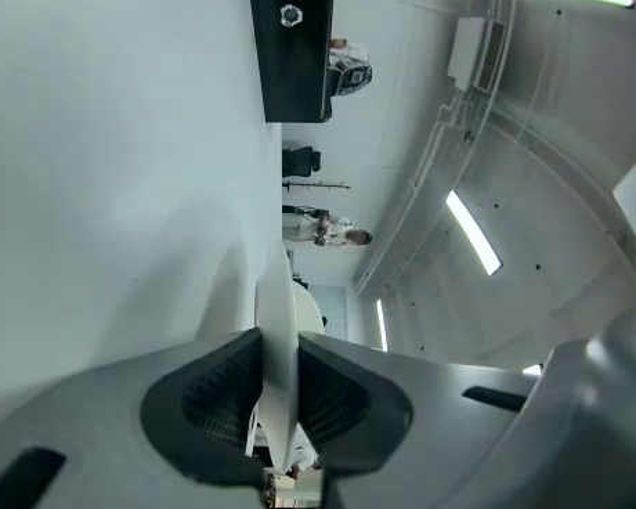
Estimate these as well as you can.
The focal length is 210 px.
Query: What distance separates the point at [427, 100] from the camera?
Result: Looks like 2.59 metres.
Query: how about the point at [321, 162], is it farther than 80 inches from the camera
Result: yes
